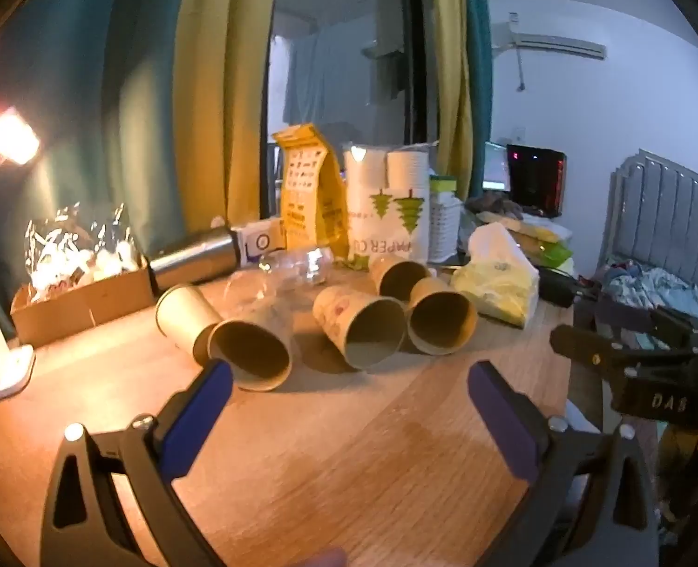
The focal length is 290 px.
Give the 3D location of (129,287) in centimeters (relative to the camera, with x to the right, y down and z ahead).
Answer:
(-32.9, 0.6, 33.5)

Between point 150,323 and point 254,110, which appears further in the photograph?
point 254,110

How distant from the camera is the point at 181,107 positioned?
1.108 ft

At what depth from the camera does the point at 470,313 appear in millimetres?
274

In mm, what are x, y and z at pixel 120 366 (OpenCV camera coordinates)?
(-257, 94, 236)

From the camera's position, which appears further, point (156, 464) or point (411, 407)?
point (411, 407)

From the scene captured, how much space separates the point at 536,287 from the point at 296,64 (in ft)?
5.93

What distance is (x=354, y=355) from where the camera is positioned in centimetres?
28.2

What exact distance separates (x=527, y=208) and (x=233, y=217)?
1693 millimetres

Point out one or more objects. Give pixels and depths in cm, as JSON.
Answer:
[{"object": "wooden table", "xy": [350, 448], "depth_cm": 18.4}]

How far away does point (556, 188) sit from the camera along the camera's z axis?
1.48 metres

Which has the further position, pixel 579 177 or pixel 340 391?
pixel 579 177

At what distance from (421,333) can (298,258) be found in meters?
0.21

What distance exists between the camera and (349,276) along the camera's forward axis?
1.599 feet

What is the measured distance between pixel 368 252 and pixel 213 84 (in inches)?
16.13

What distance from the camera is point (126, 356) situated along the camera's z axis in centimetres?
25.3

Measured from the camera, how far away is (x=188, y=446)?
6.8 cm

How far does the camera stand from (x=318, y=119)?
1.37 meters
